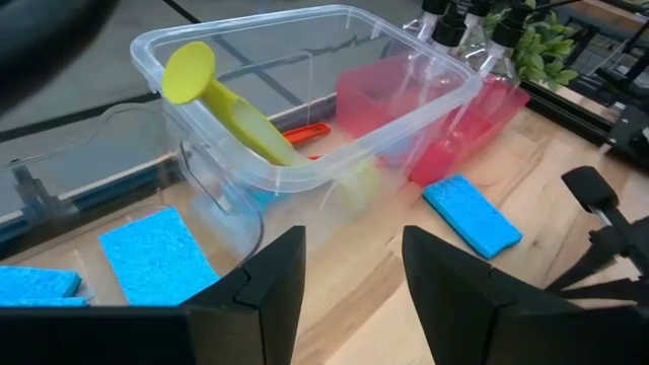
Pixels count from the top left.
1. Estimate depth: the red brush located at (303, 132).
41.9 cm
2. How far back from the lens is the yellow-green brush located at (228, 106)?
16.3 cm
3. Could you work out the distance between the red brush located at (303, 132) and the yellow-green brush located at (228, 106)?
25.8 cm
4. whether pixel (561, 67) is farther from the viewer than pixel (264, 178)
yes
